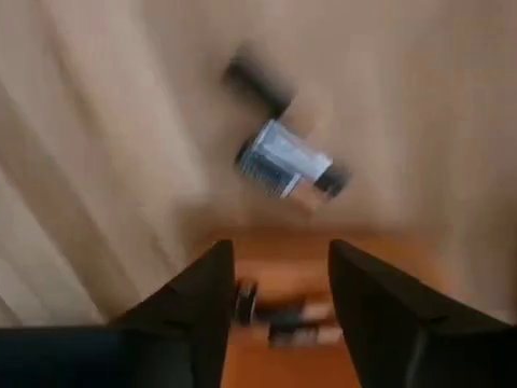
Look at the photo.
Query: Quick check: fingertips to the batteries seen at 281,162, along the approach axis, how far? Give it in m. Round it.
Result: 0.08
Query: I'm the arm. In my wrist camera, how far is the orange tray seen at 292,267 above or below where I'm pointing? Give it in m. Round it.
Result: down by 0.05
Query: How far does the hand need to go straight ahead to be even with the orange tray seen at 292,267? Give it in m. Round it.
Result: 0.07
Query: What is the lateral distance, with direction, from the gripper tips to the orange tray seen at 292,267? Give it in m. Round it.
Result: right by 0.01
